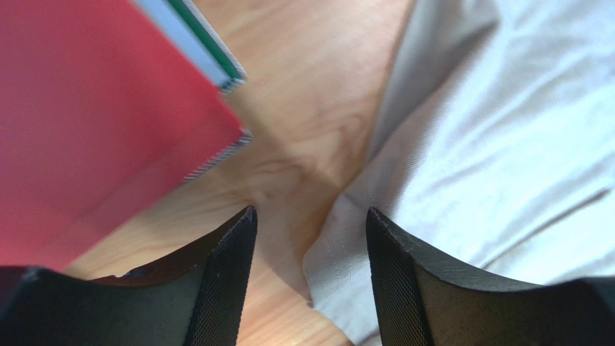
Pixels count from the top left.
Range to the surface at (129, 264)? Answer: 149 millimetres
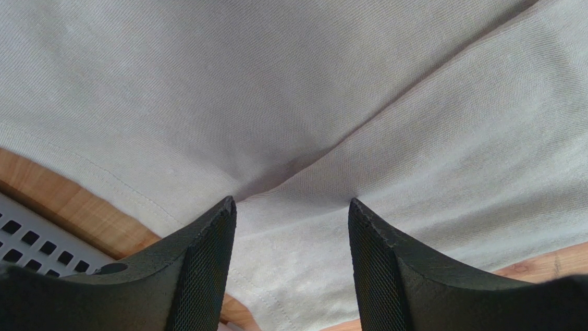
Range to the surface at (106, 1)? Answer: 119 millimetres
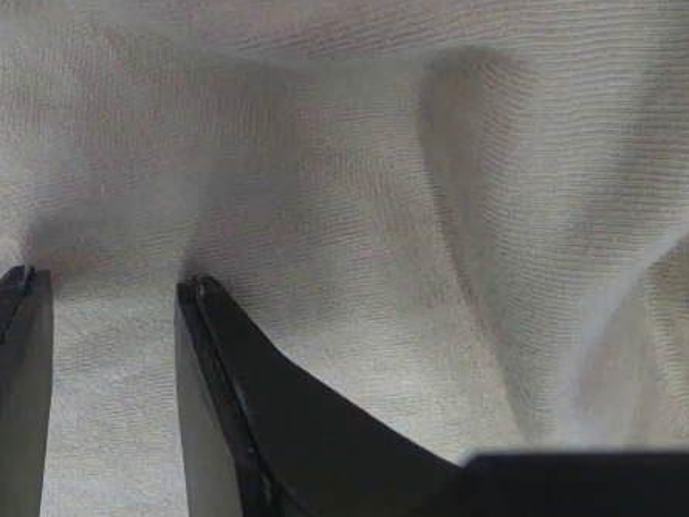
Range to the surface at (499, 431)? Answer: 170 millimetres
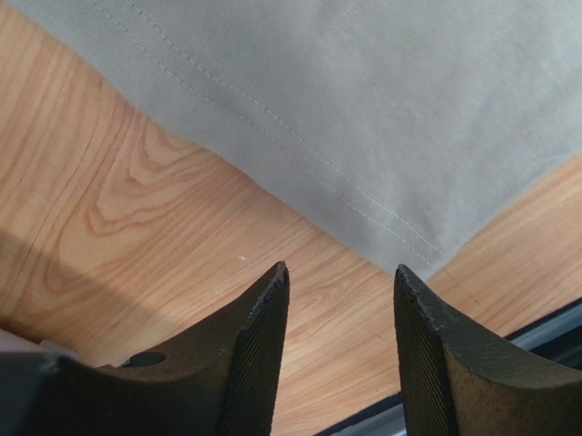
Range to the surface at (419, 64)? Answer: 130 millimetres
